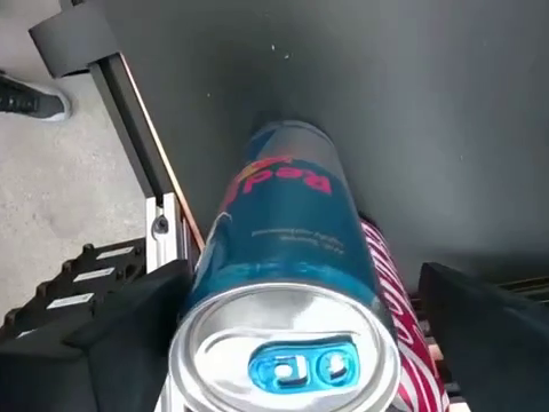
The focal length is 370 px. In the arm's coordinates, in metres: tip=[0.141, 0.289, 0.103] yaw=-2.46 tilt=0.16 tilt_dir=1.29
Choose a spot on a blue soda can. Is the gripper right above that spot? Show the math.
Blue soda can: at (284, 347)
Spot straight below the gripper: (305, 271)
Offset right in the image ≈ -0.003 m
Offset up in the image ≈ 0.006 m (measured in the arm's xy plane; from this camera angle, the point appears below the landing spot)
Image right, in the arm's axes = (cos(yaw), sin(yaw)) = (cos(-2.46), sin(-2.46)) = (-0.777, -0.630)
Image up, in the arm's axes = (-sin(yaw), cos(yaw)) = (0.630, -0.777)
Move = offset right × image right + offset up × image up = -0.003 × (-0.777, -0.630) + 0.006 × (0.630, -0.777) = (0.006, -0.003) m
New position = tip + move = (0.141, 0.289) + (0.006, -0.003) = (0.147, 0.286) m
Length of the move = √(0.006² + (-0.003)²) = 0.007 m
Lined up (within 0.02 m)? 0.007 < 0.02, so yes
